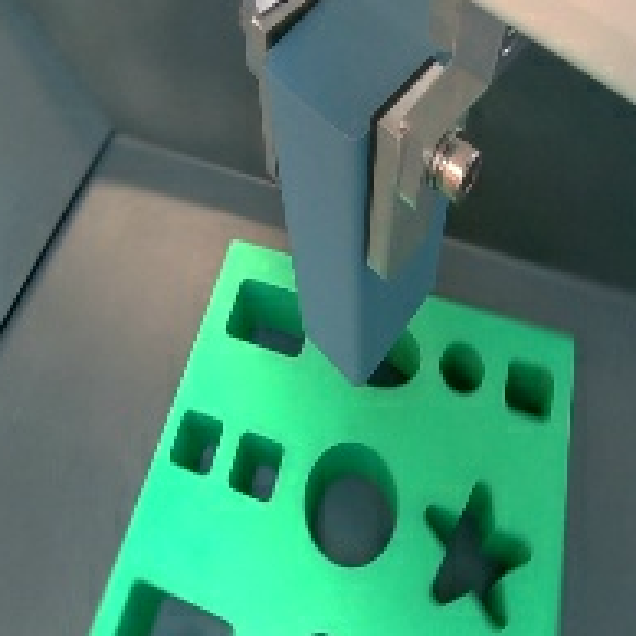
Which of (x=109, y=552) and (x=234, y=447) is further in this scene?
(x=109, y=552)

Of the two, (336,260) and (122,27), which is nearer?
(336,260)

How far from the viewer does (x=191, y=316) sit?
0.40 m

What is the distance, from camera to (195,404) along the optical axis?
317 mm

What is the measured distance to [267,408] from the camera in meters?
0.31

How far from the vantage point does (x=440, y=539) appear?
1.003 ft

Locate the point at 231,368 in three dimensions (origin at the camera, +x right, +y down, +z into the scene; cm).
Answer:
(-5.5, 2.4, 32.5)

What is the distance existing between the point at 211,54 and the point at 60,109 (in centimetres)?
15.6

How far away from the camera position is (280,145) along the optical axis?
135mm

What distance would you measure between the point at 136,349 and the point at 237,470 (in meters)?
0.13

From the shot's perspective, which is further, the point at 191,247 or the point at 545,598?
the point at 191,247

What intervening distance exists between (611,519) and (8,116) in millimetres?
505

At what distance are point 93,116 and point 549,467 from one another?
0.43m

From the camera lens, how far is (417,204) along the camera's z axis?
11.9 cm

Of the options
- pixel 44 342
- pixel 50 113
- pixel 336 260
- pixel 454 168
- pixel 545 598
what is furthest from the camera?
pixel 50 113

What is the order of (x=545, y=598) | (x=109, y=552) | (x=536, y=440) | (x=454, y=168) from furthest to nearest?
(x=109, y=552)
(x=536, y=440)
(x=545, y=598)
(x=454, y=168)

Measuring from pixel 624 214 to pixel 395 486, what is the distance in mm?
205

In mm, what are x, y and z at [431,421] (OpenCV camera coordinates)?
(66, 45, 301)

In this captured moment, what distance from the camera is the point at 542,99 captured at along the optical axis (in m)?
0.31

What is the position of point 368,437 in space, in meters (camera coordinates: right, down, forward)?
(0.030, 0.052, 0.301)

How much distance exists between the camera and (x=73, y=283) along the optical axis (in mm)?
418

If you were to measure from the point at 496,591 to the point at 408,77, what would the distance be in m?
0.23

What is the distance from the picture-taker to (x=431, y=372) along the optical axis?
31.3 centimetres
